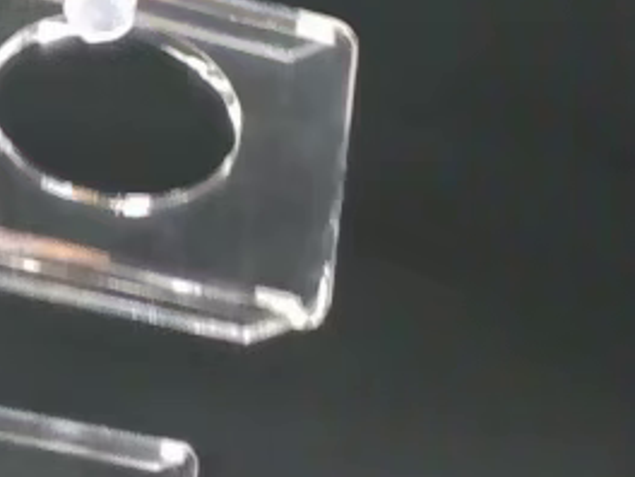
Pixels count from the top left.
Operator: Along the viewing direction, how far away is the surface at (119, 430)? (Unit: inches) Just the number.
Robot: 17.3
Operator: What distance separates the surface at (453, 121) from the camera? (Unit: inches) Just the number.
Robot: 22.0
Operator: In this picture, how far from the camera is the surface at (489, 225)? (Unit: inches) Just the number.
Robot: 20.9
